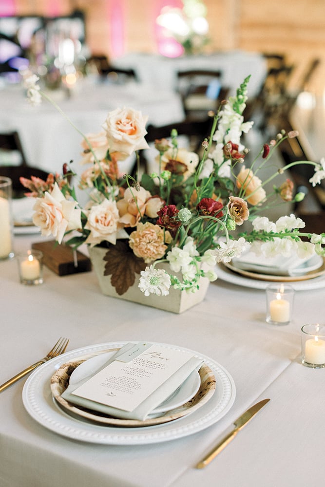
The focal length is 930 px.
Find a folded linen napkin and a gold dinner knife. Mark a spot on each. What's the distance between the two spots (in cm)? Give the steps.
Folded linen napkin: at (146, 402), depth ≈ 142.5 cm
Gold dinner knife: at (233, 433), depth ≈ 140.0 cm
Difference in the image plane ≈ 13.8 cm
Depth difference = 142.5 - 140.0 = 2.5 cm
Distance = sqrt(difference in the image plane^2 + depth difference^2) = sqrt(13.8^2 + 2.5^2) = 14.0 cm
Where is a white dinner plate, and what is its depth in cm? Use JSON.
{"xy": [113, 434], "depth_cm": 137.9}
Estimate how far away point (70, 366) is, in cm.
155.8
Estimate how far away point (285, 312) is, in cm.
182.4
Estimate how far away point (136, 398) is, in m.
1.440
